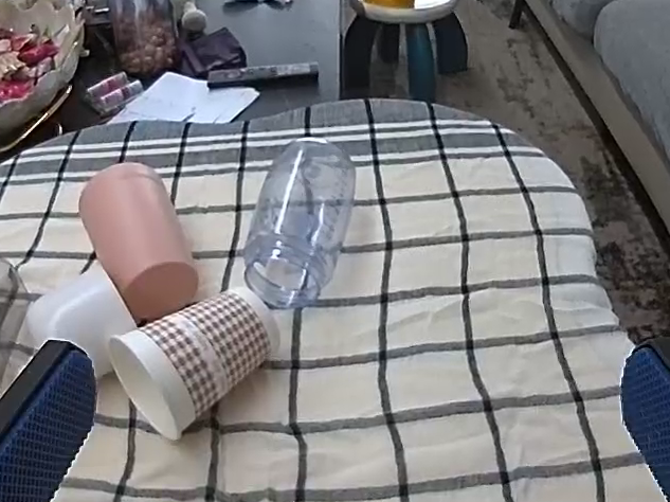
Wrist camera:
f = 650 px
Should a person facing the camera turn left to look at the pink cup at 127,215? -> no
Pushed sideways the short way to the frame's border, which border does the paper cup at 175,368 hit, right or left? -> left
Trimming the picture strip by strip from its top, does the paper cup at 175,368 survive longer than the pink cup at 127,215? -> yes
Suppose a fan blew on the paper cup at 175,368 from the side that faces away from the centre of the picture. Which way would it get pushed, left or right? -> right
